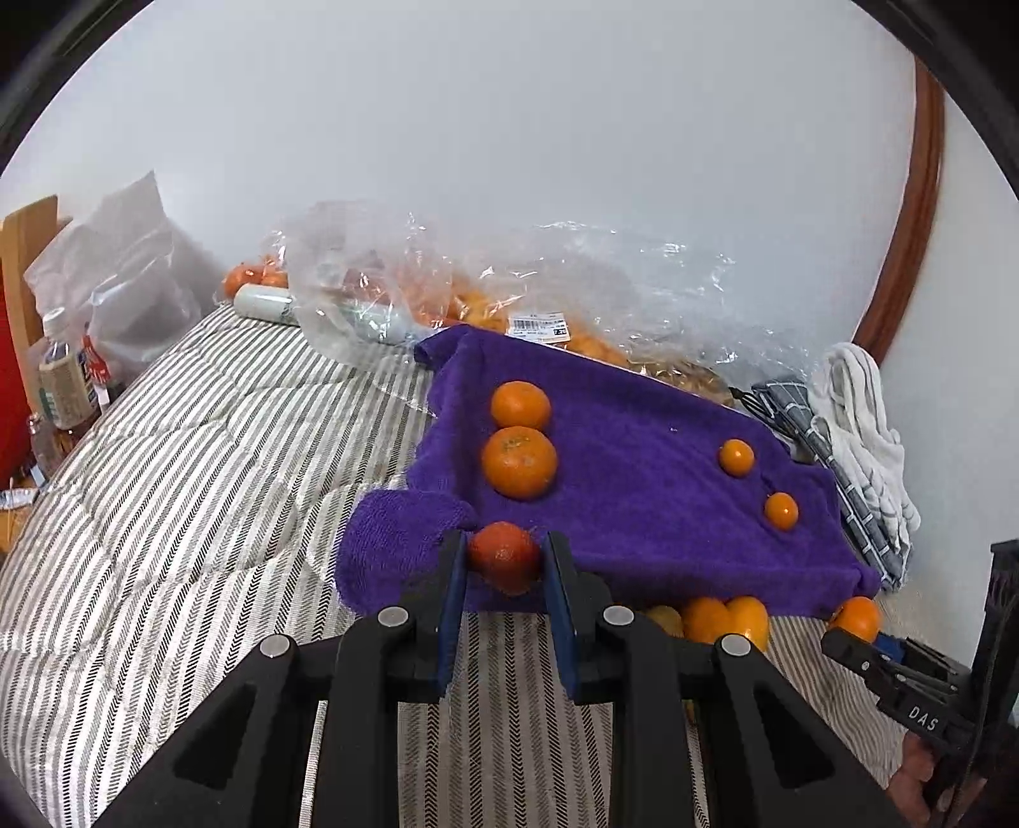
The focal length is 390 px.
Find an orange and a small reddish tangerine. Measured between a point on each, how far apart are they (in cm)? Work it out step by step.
Orange: at (518, 455), depth ≈ 20.1 cm
Small reddish tangerine: at (780, 507), depth ≈ 25.7 cm
Difference in the image plane ≈ 22.2 cm
Depth difference = 25.7 - 20.1 = 5.6 cm
Distance = sqrt(difference in the image plane^2 + depth difference^2) = sqrt(22.2^2 + 5.6^2) = 22.9 cm
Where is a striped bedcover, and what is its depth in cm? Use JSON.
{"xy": [178, 541], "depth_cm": 12.9}
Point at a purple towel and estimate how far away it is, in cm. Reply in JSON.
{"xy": [649, 513], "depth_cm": 23.8}
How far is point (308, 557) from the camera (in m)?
0.154
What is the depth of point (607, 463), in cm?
26.7
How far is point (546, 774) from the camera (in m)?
0.107
